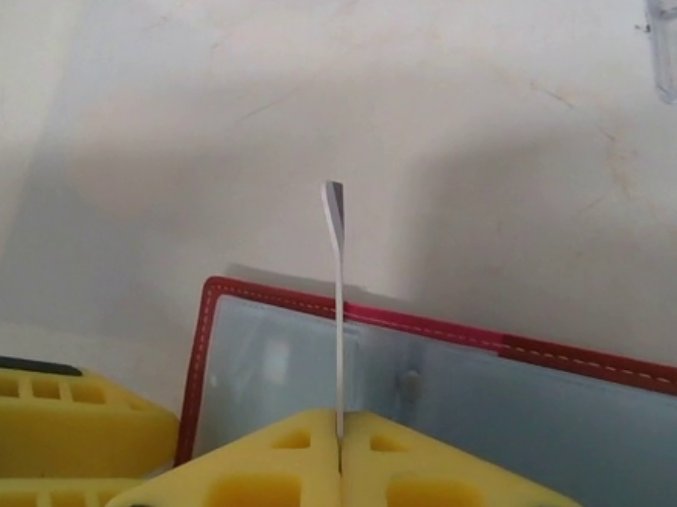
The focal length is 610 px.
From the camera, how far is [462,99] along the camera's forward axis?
0.16 metres

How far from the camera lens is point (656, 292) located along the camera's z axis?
0.12m

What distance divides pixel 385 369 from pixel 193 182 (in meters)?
0.11

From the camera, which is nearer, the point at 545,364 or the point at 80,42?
the point at 545,364

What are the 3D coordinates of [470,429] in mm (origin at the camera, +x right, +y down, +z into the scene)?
(29, 39, 135)

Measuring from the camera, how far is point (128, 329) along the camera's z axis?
23.3 centimetres

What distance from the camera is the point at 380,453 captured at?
77 millimetres

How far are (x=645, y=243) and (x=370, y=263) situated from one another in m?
0.07

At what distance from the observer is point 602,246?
126 millimetres

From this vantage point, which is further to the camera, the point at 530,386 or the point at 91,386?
the point at 91,386

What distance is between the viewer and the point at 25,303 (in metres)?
0.30

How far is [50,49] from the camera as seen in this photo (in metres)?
0.36

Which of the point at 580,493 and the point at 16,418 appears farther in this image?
the point at 16,418

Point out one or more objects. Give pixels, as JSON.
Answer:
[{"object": "card", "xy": [340, 335]}]

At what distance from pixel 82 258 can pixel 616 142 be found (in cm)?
22.6

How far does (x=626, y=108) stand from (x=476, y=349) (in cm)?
6.2

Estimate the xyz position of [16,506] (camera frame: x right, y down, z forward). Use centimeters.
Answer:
(-7.1, 5.6, 13.5)

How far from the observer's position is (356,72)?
0.606ft
